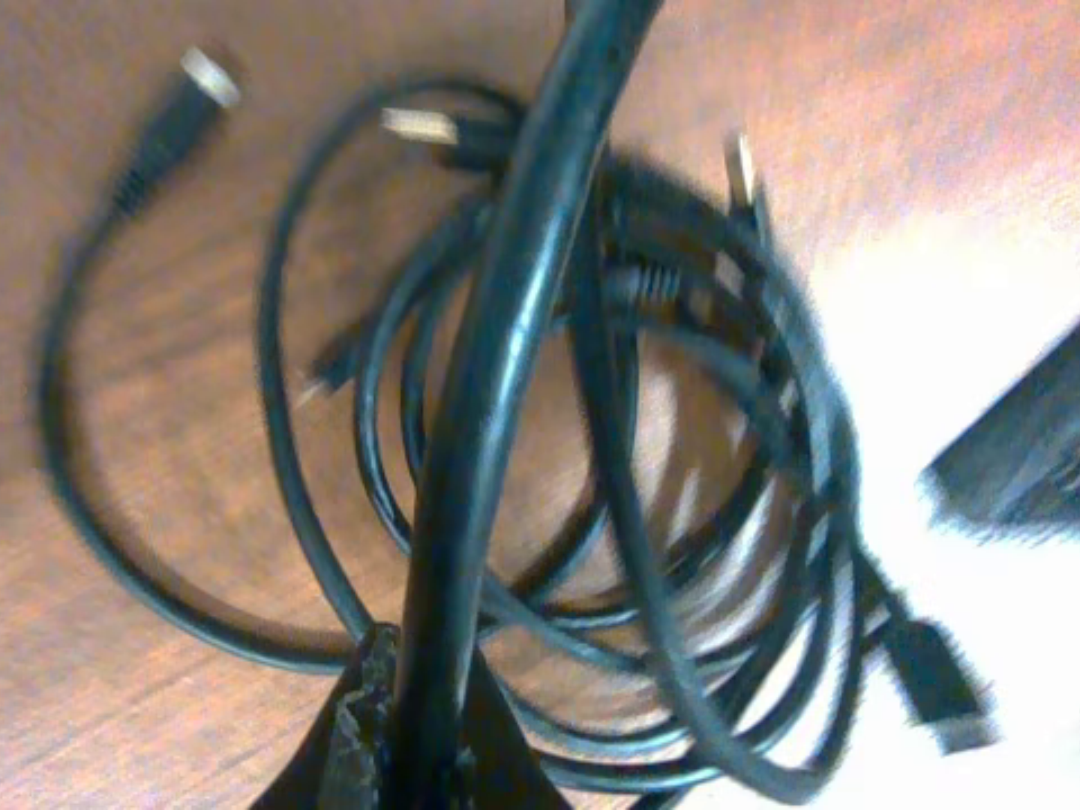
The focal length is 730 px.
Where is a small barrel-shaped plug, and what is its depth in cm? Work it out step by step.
Location: (201, 82)
Edge pixels: (117, 183), (222, 65)
Apparent span = √((222 - 117)² + (183 - 65)²) = 158 px
Real span ≈ 4.2 cm
Depth = focal length × real span / apparent span = 730 × 4.2 / 158 = 19.4 cm
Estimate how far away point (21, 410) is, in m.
0.183
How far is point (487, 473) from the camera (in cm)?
6.3
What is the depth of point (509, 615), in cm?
18.1
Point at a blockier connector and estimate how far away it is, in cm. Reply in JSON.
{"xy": [930, 673], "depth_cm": 19.2}
